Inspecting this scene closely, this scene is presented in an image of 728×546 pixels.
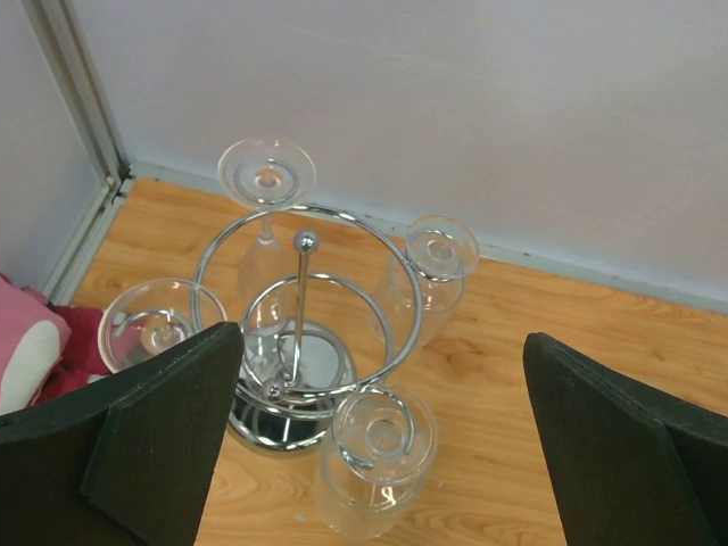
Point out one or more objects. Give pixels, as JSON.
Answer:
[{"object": "rack", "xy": [299, 307]}]

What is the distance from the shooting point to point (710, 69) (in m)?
0.425

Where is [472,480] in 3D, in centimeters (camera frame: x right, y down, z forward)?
(11.4, 21.7, 50.6)

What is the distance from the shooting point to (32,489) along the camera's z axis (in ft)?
0.208

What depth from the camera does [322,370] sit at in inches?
21.12

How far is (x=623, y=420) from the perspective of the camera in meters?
0.085

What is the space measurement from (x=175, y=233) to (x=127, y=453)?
0.550 meters

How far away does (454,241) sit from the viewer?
0.367m

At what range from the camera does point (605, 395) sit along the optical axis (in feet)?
0.303

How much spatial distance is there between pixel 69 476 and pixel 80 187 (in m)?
0.627

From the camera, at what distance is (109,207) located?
2.068 ft

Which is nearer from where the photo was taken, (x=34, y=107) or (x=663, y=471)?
(x=663, y=471)

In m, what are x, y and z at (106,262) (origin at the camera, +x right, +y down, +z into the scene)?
(-0.291, -0.012, 0.564)

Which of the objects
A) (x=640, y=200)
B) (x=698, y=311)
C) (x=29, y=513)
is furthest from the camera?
(x=698, y=311)

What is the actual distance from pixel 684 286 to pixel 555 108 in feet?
1.261

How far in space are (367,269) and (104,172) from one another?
0.362 m

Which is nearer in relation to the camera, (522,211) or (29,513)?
(29,513)

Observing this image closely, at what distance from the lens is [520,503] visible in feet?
1.647
